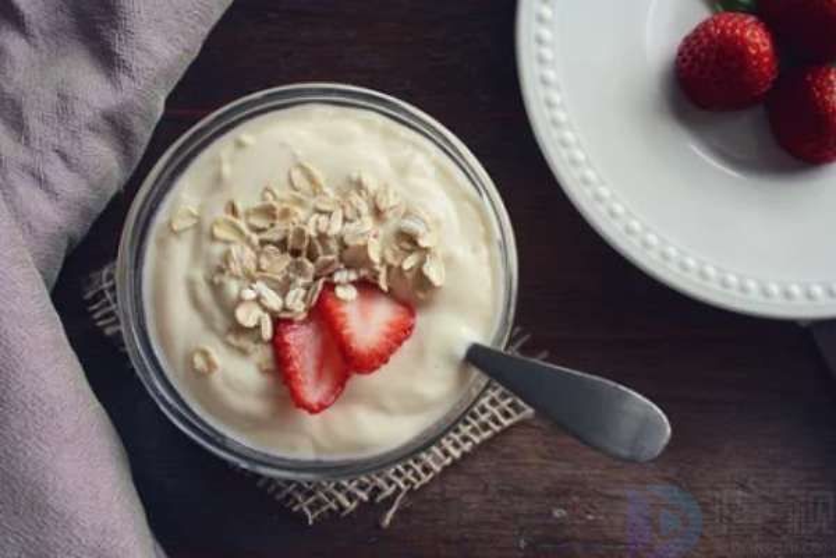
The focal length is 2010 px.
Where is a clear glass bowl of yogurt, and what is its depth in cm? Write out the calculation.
Pixel: (201, 307)
Endpoints: (170, 419), (457, 140)
Size in the image = √((457 - 170)² + (419 - 140)²) = 400 px
Actual size ≈ 11.7 cm
Distance = focal length · actual size / size in the image = 2010 · 11.7 / 400 = 58.8 cm
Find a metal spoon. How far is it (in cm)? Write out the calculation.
Pixel: (581, 403)
Endpoints: (468, 350), (666, 444)
Size in the image = √((666 - 468)² + (444 - 350)²) = 219 px
Actual size ≈ 6.1 cm
Distance = focal length · actual size / size in the image = 2010 · 6.1 / 219 = 56.0 cm
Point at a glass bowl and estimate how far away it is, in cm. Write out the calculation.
Pixel: (141, 237)
Endpoints: (188, 435), (400, 101)
Size in the image = √((400 - 188)² + (435 - 101)²) = 396 px
Actual size ≈ 11.8 cm
Distance = focal length · actual size / size in the image = 2010 · 11.8 / 396 = 59.9 cm
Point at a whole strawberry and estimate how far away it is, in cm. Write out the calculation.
Pixel: (728, 62)
Endpoints: (684, 91), (769, 34)
Size in the image = √((769 - 684)² + (91 - 34)²) = 102 px
Actual size ≈ 3.2 cm
Distance = focal length · actual size / size in the image = 2010 · 3.2 / 102 = 63.1 cm
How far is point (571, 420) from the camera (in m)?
0.567
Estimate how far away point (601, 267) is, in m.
0.642
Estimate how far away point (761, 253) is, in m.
0.634
